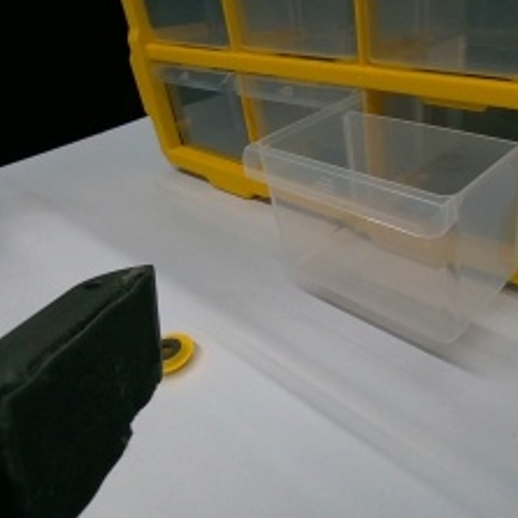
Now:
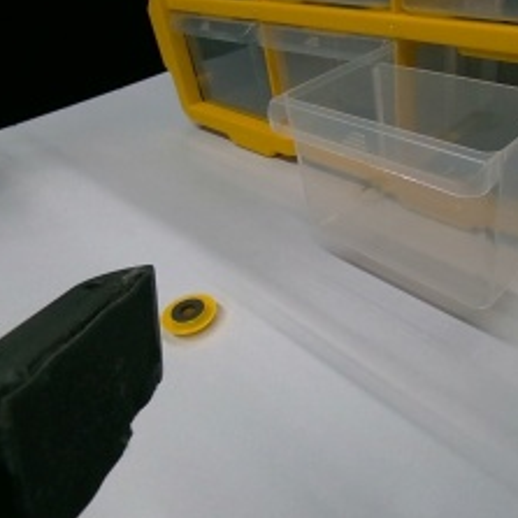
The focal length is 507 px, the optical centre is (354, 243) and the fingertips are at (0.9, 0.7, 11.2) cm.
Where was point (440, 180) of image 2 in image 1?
[401, 221]
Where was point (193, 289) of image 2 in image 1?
[171, 329]
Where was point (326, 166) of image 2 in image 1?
[300, 207]
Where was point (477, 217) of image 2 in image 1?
[442, 254]
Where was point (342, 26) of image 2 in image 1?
[314, 77]
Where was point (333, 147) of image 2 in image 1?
[303, 191]
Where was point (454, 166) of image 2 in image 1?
[414, 208]
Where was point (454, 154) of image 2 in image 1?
[414, 198]
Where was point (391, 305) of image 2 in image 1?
[363, 340]
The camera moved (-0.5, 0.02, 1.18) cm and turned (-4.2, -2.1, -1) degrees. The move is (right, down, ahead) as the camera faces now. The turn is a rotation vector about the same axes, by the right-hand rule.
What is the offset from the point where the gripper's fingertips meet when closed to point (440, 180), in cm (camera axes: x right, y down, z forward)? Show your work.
Match in image 1: (401, 221)
Lens distortion: small
With the camera's turn undone = (401, 221) rotated by (4.2, 2.1, 1) degrees = (421, 184)
Disparity in x = 421 - 440 = -19 px
Pixels from centre = 421 - 354 = 67 px
Depth = (focal length × move right - pixels from centre × move ahead) / disparity = (507 × (-0.5) - 67 × 1.18) / (-19) = (-253.5 - 79.06) / (-19) = -332.56 / (-19) = 17.5 cm
Right of the camera = (x - centre x) × depth / focal length = (440 - 354) × 17.5 / 507 = 3.0 cm
Down from the camera = (y - centre y) × depth / focal length = (180 - 243) × 17.5 / 507 = -2.2 cm
Offset = (right, down, depth) - fingertips = (3.0, -2.2, 17.5) - (0.9, 0.7, 11.2) = (2.1, -2.9, 6.3) cm
Between the fingers? no
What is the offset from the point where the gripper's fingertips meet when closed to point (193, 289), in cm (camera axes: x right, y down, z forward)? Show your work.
Match in image 1: (171, 329)
Lens distortion: small
With the camera's turn undone = (171, 329) rotated by (4.2, 2.1, 1) degrees = (192, 287)
Disparity in y = 287 - 289 = -2 px, too small to triangulate
Depth ≈ 29.3 cm
Right of the camera = (x - centre x) × depth / focal length = (193 - 354) × 29.3 / 507 = -9.3 cm
Down from the camera = (y - centre y) × depth / focal length = (289 - 243) × 29.3 / 507 = 2.7 cm
Offset = (right, down, depth) - fingertips = (-9.3, 2.7, 29.3) - (0.9, 0.7, 11.2) = (-10.2, 2.0, 18.1) cm
Between the fingers? no
